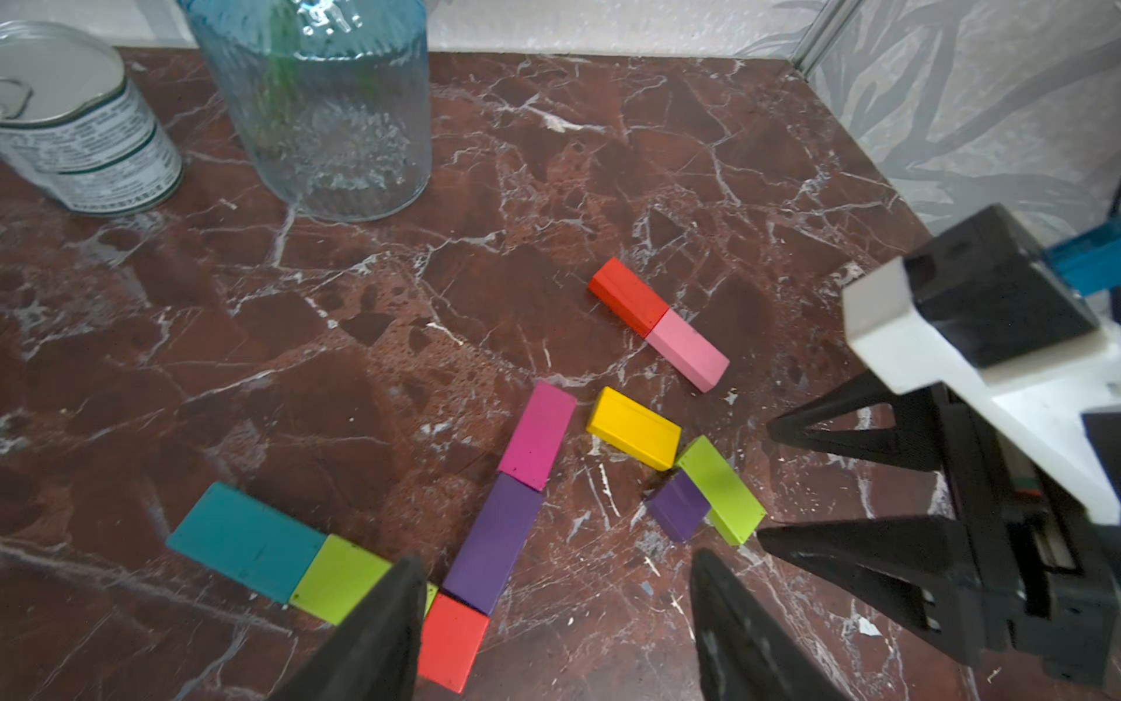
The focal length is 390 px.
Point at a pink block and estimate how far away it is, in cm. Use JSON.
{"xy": [535, 444], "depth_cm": 23.9}
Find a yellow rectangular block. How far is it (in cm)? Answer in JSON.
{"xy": [648, 436], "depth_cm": 26.1}
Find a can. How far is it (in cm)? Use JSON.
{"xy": [107, 176], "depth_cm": 22.6}
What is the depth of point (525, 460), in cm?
23.3
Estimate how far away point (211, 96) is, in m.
0.300
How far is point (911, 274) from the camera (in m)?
0.122
